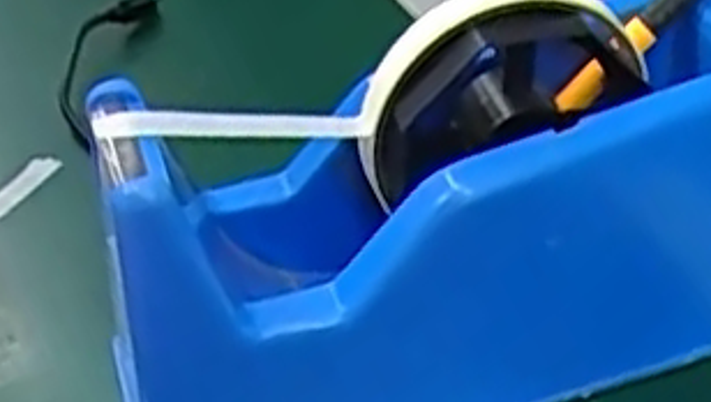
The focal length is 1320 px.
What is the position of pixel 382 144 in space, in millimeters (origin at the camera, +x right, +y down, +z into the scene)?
(7, -15, 357)

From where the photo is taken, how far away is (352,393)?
35.2 cm

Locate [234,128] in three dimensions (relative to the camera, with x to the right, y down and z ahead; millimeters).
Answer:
(-31, -19, 344)

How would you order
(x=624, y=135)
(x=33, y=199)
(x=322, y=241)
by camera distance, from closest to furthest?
(x=624, y=135) < (x=322, y=241) < (x=33, y=199)

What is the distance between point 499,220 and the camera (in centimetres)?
33.9

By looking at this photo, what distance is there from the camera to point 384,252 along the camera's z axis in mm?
341

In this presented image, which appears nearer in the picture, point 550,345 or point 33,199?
point 550,345

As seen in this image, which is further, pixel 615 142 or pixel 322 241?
pixel 322 241

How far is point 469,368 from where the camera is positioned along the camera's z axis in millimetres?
359

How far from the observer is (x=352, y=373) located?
349 mm

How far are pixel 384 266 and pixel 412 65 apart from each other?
0.053 meters

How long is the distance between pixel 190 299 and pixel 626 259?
4.71 inches

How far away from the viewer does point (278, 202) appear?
1.254 feet

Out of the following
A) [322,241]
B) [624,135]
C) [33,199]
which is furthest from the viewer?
[33,199]

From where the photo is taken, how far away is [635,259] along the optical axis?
36.0 centimetres

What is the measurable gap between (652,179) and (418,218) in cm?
6.5

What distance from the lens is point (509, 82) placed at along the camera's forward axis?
35.7 centimetres

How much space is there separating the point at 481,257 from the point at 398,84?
0.051m

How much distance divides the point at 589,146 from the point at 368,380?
0.280 ft

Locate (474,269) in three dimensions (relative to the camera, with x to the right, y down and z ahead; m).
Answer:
(0.031, 0.018, 0.343)

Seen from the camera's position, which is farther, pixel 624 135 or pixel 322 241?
pixel 322 241

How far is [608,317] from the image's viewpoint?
14.44 inches
